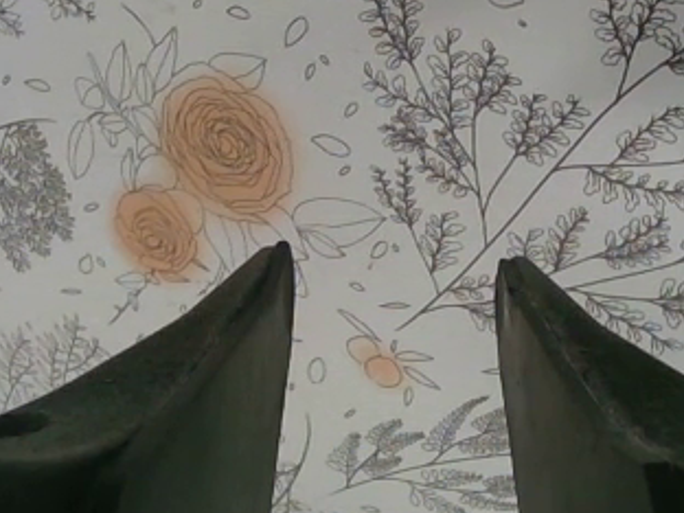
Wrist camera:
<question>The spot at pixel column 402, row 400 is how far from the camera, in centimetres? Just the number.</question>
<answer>23.5</answer>
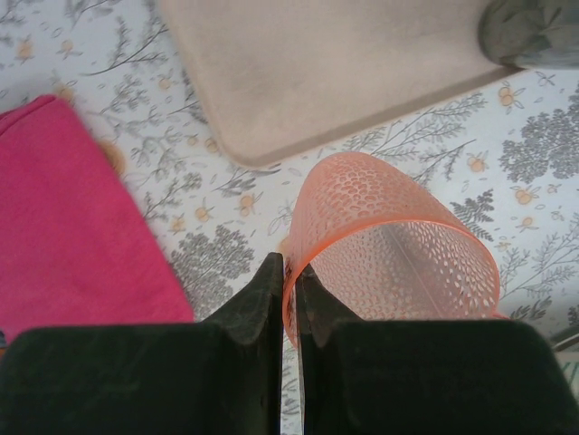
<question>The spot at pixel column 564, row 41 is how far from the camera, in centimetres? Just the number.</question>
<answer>20.6</answer>
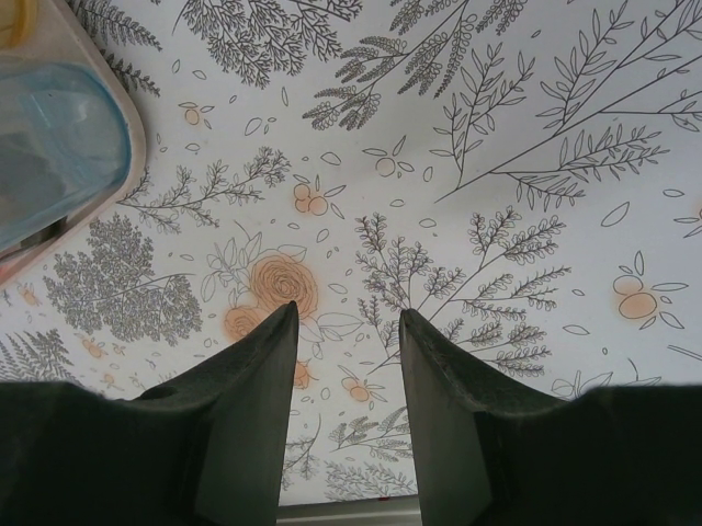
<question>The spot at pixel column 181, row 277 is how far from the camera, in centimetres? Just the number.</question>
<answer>24.5</answer>
